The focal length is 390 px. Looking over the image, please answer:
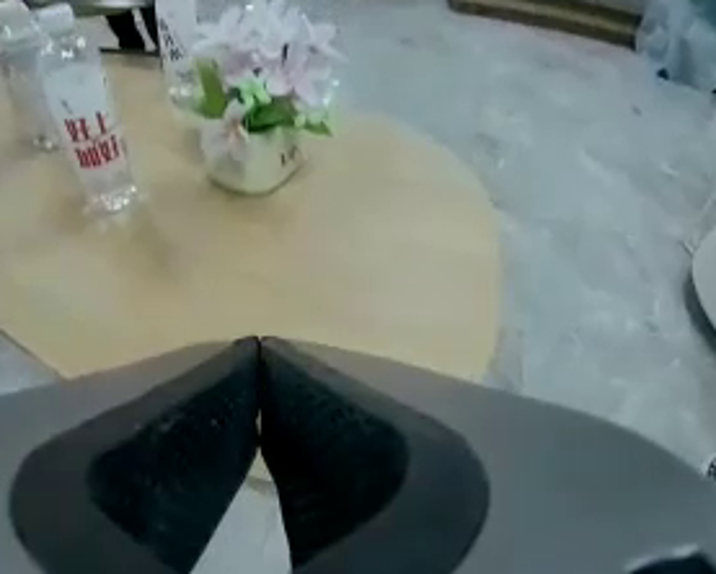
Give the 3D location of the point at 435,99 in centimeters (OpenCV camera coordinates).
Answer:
(34.4, -73.5, 148.3)

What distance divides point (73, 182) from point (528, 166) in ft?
4.302

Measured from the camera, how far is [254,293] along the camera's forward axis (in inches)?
14.02

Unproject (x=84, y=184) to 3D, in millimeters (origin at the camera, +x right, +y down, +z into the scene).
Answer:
(-290, -93, 342)

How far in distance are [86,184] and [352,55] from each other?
1.687m

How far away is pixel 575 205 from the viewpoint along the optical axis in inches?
46.65

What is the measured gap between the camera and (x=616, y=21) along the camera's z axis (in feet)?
7.484

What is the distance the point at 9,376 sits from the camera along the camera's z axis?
2.153ft

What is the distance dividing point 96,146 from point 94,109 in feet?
0.132

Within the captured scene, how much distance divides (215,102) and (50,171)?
0.912 ft

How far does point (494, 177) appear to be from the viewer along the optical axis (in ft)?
4.012

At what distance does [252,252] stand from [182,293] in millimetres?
80

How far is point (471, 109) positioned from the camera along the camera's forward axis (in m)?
1.463

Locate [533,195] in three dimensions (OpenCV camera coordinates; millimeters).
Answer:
(552, -255, 1192)

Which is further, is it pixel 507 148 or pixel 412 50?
pixel 412 50

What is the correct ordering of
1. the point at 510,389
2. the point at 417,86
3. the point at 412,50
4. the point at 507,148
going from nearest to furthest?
the point at 510,389 < the point at 507,148 < the point at 417,86 < the point at 412,50

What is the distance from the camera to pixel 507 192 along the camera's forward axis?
1.183 metres

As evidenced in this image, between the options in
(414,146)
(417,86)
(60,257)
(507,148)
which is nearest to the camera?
(60,257)

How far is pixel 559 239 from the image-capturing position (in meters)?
1.092

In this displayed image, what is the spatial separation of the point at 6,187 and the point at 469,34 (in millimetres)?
2402

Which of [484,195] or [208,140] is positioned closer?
[208,140]

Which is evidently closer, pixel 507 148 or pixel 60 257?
pixel 60 257

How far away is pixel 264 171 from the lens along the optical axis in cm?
40.5
